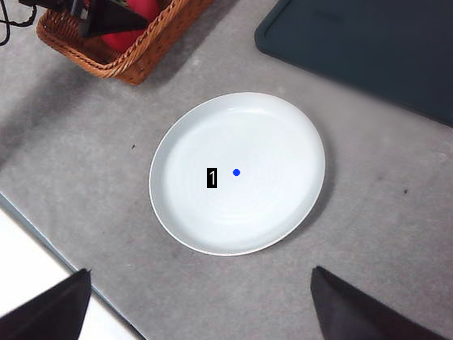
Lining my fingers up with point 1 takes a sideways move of 3.8 cm right.
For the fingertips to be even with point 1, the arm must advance 26.6 cm.
